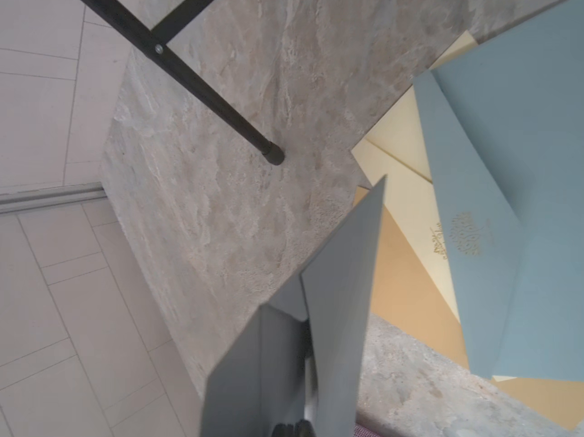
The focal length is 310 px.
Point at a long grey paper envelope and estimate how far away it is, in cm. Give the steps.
Location: (546, 95)
Edges: (525, 22), (564, 379)
Span in pixels = √((564 − 525)² + (379 − 22)²) = 359 px
True span ≈ 22.8 cm
Distance = focal length × true span ÷ span in pixels = 310 × 22.8 ÷ 359 = 19.7 cm
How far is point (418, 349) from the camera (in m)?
0.30
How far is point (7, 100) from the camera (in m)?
0.46
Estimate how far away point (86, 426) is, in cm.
61.4
